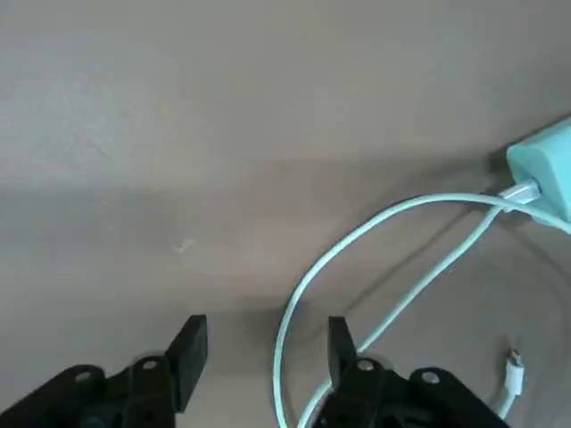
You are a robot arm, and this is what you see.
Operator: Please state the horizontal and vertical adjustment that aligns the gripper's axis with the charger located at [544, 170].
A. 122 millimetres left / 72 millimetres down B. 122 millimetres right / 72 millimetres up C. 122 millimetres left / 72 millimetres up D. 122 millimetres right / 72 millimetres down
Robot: B
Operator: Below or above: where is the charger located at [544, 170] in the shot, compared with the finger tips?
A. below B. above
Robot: B
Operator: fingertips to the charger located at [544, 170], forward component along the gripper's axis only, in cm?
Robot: 0.7 centimetres
